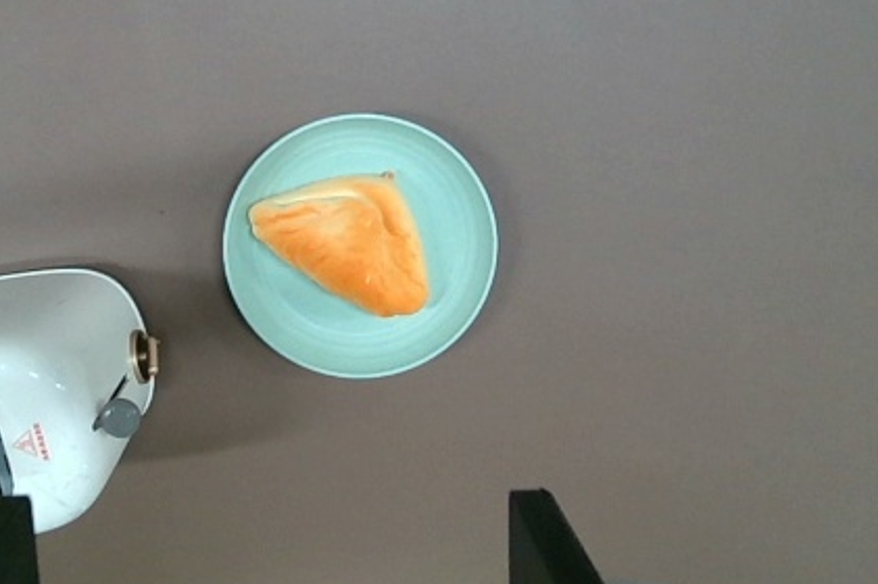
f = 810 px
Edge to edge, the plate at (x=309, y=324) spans 20.2 cm.
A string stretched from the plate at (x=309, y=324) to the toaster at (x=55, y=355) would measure 20.3 cm.
